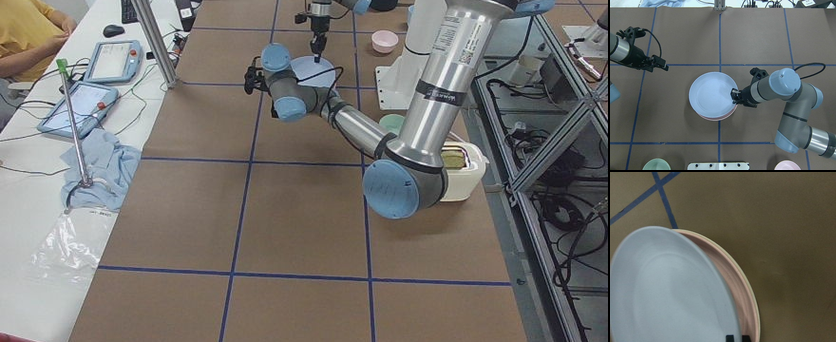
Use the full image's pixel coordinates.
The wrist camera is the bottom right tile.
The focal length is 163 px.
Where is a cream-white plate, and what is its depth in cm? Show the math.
Position in the image: (753, 299)
Edges: (696, 232), (760, 329)
Apparent span = √((760 − 696)² + (329 − 232)²) = 116 px
Physical span ≈ 14.2 cm
Distance = focal length × physical span ÷ apparent span = 163 × 14.2 ÷ 116 = 20.0 cm
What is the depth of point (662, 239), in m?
0.20
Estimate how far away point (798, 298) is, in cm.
18.9
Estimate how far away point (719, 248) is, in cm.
19.6
